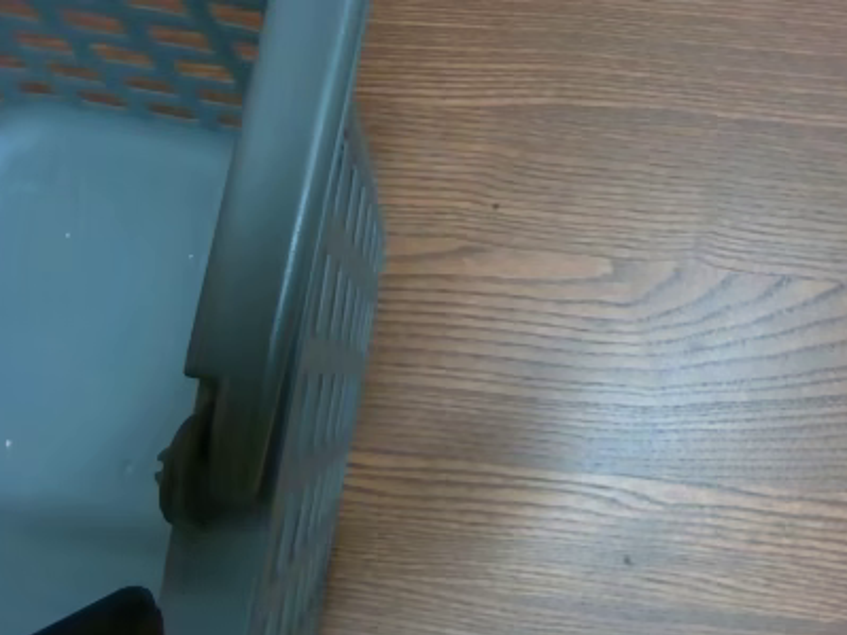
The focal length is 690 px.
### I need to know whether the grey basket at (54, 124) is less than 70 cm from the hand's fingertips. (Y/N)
Y

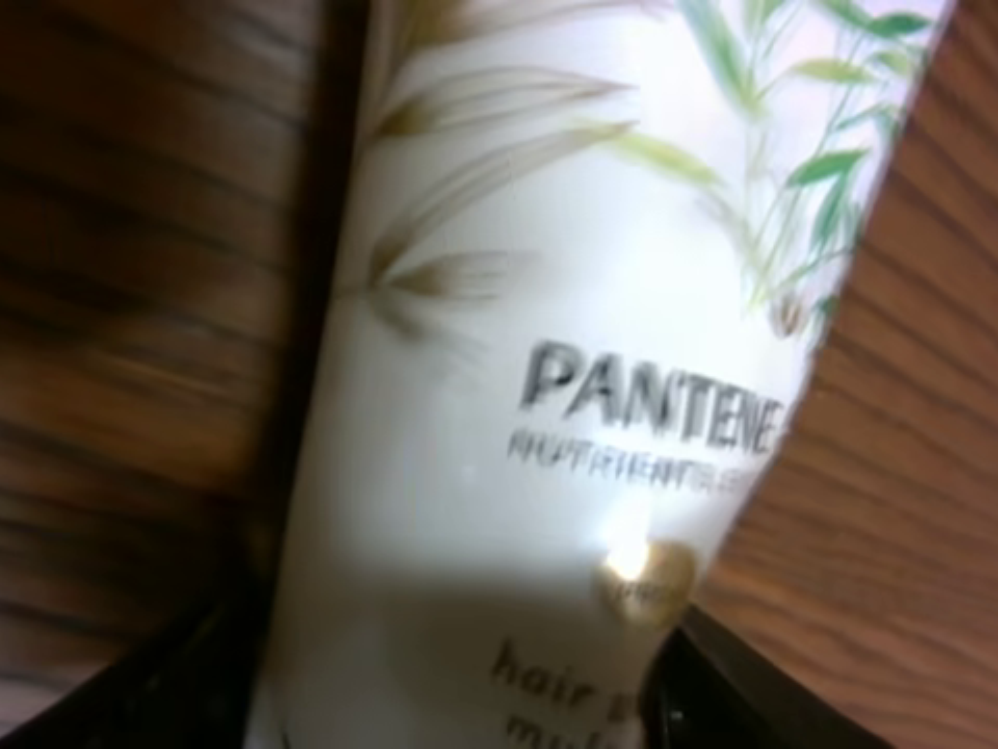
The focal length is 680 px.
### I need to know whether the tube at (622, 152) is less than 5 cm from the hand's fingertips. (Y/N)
N

